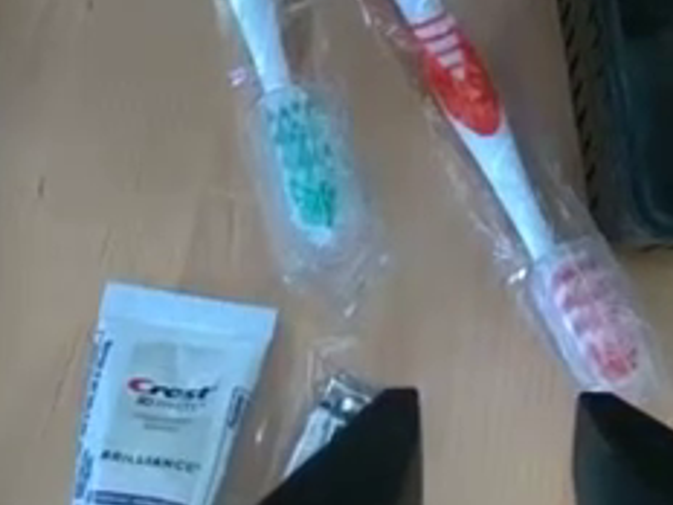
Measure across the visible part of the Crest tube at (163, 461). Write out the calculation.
True span ≈ 2.9 cm
Endpoints: (80, 447), (225, 473)
Span in the image = √((225 − 80)² + (473 − 447)²) = 147 px
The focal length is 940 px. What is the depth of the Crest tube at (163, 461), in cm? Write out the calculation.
Distance from the camera = focal length × true span ÷ span in the image = 940 × 2.9 ÷ 147 = 18.5 cm
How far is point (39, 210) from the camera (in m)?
0.20
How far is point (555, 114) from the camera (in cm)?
23.5
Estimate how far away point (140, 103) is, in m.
0.22
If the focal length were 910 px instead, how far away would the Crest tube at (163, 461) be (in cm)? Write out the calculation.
Distance from the camera = focal length × true span ÷ span in the image = 910 × 2.9 ÷ 147 = 18.0 cm
